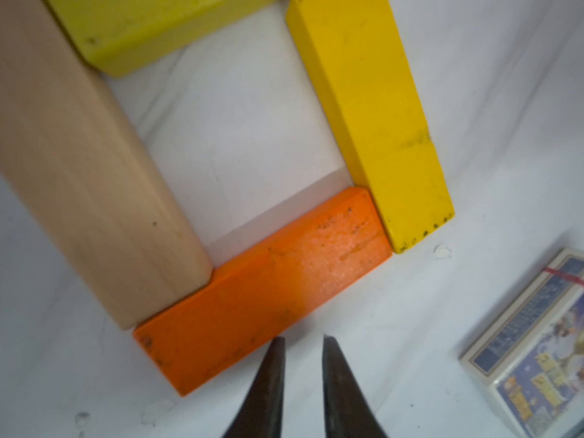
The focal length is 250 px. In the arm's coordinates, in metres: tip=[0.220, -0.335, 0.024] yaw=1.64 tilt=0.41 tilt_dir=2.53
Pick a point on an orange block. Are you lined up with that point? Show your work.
Orange block: pixel (286, 276)
Going straight down, the gripper lands at: (297, 334)
Gap right in the picture ~ -0.007 m
Gap up in the picture ~ 0.031 m
Picture right, in the arm's axes = (cos(yaw), sin(yaw)) = (cos(1.64), sin(1.64)) = (-0.069, 0.998)
Picture up, in the arm's axes = (-sin(yaw), cos(yaw)) = (-0.998, -0.069)
Move = gap right * picture right + gap up * picture up = -0.007 * (-0.069, 0.998) + 0.031 * (-0.998, -0.069) = (-0.030, -0.009) m
Target = tip + move = (0.220, -0.335) + (-0.030, -0.009) = (0.190, -0.344) m
Distance to move = sqrt((-0.030)**2 + (-0.009)**2) = 0.031 m
Lined up (within 0.02 m)? 0.031 >= 0.02, so no
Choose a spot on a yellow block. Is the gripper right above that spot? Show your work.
Yellow block: pixel (345, 32)
Going straight down, the gripper lands at: (297, 334)
Gap right in the picture ~ 0.012 m
Gap up in the picture ~ 0.104 m
Picture right, in the arm's axes = (cos(yaw), sin(yaw)) = (cos(1.64), sin(1.64)) = (-0.069, 0.998)
Picture up, in the arm's axes = (-sin(yaw), cos(yaw)) = (-0.998, -0.069)
Move = gap right * picture right + gap up * picture up = 0.012 * (-0.069, 0.998) + 0.104 * (-0.998, -0.069) = (-0.105, 0.005) m
Target = tip + move = (0.220, -0.335) + (-0.105, 0.005) = (0.115, -0.330) m
Distance to move = sqrt((-0.105)**2 + 0.005**2) = 0.105 m
Lined up (within 0.02 m)? 0.105 >= 0.02, so no
